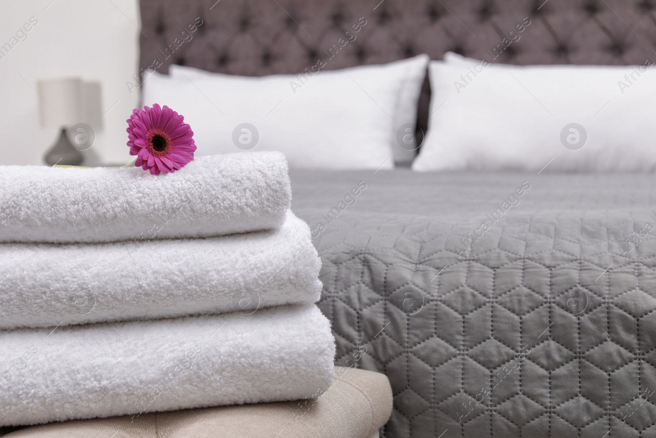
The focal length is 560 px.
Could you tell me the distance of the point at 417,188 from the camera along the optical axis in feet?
3.68

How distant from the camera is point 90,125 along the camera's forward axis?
220 cm

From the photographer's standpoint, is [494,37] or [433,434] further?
[494,37]

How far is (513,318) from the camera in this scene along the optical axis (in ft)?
1.90

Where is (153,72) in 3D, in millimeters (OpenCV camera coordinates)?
(-598, -499, 1900)

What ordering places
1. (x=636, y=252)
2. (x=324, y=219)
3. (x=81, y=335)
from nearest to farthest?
(x=81, y=335)
(x=636, y=252)
(x=324, y=219)

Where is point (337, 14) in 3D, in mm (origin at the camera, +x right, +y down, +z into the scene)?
(32, -700, 1910)

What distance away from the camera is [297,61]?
1918 millimetres

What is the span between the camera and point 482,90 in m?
1.47

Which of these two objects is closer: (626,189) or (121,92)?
(626,189)

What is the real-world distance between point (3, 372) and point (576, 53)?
181 centimetres

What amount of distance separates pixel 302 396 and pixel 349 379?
8 cm

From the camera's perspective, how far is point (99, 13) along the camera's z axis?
2.16 meters

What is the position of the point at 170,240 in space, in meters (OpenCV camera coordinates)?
(-0.13, 0.02, 0.46)

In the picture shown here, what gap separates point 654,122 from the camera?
4.31ft

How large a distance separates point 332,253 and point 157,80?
1.33m

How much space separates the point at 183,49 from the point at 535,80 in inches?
48.2

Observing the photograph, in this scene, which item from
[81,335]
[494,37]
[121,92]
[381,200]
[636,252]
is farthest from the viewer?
[121,92]

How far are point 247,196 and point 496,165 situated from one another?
110 centimetres

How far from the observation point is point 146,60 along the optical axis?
2.02m

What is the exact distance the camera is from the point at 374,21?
6.17 feet

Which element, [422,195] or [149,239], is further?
[422,195]

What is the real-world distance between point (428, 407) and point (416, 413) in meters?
0.02
